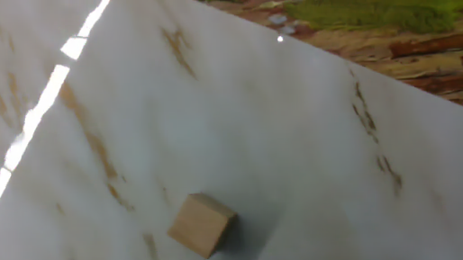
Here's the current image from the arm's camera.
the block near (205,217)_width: 1.2 inches.
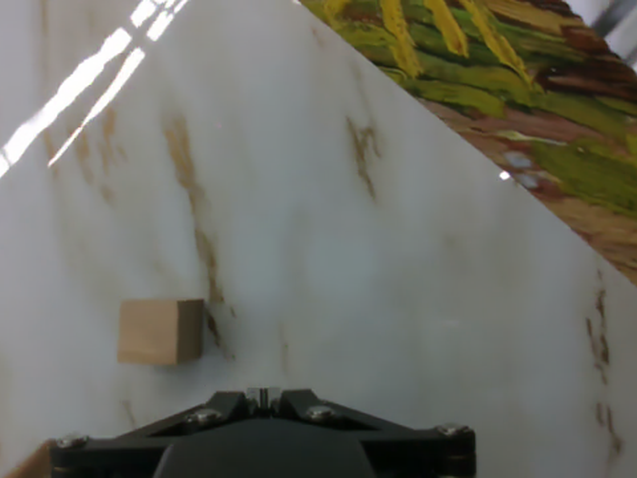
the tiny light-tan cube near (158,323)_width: 1.6 inches.
